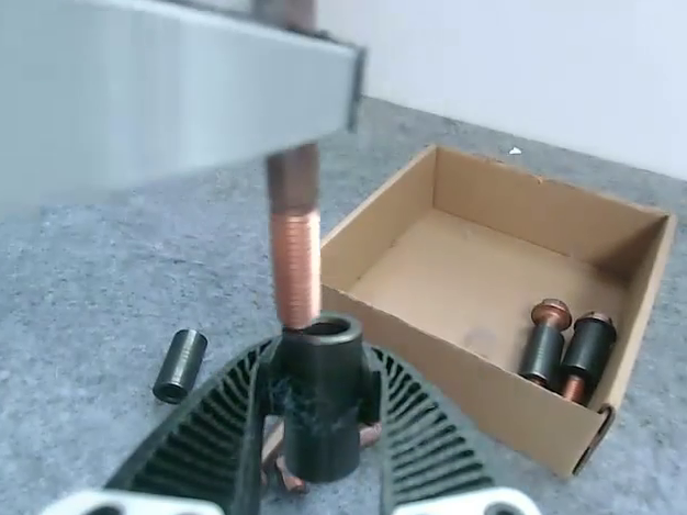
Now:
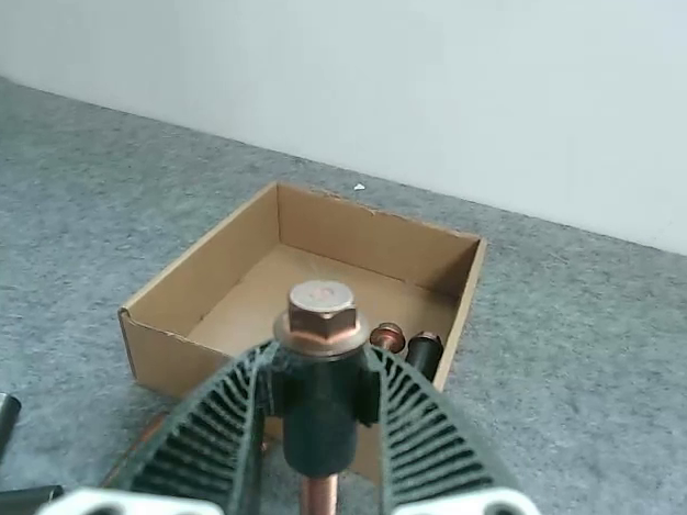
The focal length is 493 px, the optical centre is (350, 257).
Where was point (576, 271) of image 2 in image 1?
out of view
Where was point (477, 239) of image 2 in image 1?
[664, 215]
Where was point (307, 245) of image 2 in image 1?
[461, 211]
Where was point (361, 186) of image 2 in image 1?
[517, 149]
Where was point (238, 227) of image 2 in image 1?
[398, 191]
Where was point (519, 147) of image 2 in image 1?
out of view
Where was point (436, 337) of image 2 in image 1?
[608, 319]
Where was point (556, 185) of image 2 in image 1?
out of view
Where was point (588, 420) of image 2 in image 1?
out of view
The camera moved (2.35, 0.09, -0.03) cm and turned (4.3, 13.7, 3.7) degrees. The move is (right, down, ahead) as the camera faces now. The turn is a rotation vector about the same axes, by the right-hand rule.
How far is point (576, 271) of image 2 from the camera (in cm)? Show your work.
Same point in image 1: out of view, so can't triangulate
Depth by eye ≈ 38.5 cm
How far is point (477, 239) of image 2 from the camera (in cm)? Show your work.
Same point in image 1: (664, 215)
Lens distortion: small
With the camera's turn undone = (664, 215) rotated by (-4.3, -13.7, -3.7) degrees = (515, 240)
Disparity in x = 515 − 477 = 38 px
Pixels from centre = 515 − 350 = 165 px
Depth = (focal length × move right − pixels from centre × move ahead) ÷ disparity = (493 × 2.35 − 165 × (-0.03)) ÷ 38 = (1158.55 − (-4.95)) ÷ 38 = 1163.5 ÷ 38 = 30.6 cm
